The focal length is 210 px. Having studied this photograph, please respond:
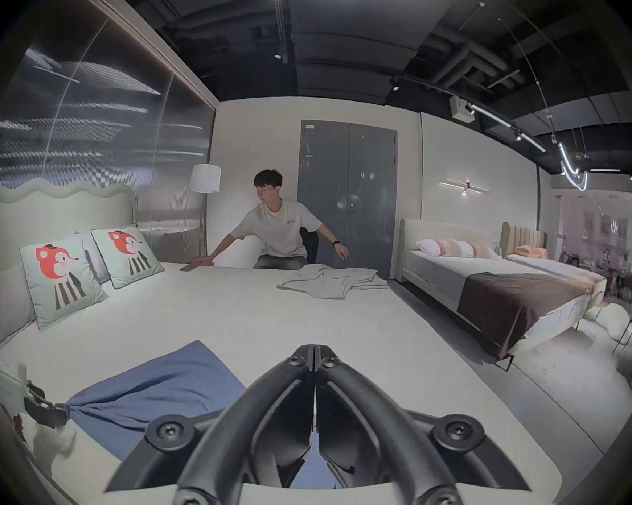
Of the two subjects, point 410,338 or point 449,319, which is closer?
point 410,338

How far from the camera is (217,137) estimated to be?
2.592 m

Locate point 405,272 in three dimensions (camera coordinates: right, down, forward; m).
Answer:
(1.251, 0.281, 2.716)

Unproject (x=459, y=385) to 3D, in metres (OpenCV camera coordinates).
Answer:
(0.342, 0.316, 0.342)

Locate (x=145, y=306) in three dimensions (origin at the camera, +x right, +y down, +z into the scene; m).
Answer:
(-0.702, 0.215, 0.638)

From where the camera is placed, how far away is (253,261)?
281.9 centimetres

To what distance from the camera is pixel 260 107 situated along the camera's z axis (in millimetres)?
2544

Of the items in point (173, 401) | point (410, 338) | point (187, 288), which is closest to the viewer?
point (173, 401)

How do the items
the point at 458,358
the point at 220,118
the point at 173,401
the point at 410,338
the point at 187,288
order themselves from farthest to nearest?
the point at 220,118 > the point at 187,288 > the point at 410,338 > the point at 458,358 > the point at 173,401

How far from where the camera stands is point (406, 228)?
2.704 meters

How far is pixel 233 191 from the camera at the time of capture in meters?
2.712

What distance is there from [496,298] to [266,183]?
5.971 feet

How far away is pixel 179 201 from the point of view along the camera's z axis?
6.792 ft

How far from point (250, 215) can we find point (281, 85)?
2.463 meters

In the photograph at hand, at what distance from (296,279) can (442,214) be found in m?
2.827

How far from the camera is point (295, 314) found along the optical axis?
73.3cm

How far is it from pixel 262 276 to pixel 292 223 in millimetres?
571

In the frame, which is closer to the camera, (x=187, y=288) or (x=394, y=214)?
(x=187, y=288)

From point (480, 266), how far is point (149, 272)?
288.7 cm

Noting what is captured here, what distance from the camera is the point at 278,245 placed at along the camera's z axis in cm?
160.9

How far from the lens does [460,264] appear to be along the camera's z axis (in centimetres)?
182.4

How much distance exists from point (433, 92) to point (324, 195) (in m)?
2.830

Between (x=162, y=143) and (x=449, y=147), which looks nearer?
(x=162, y=143)
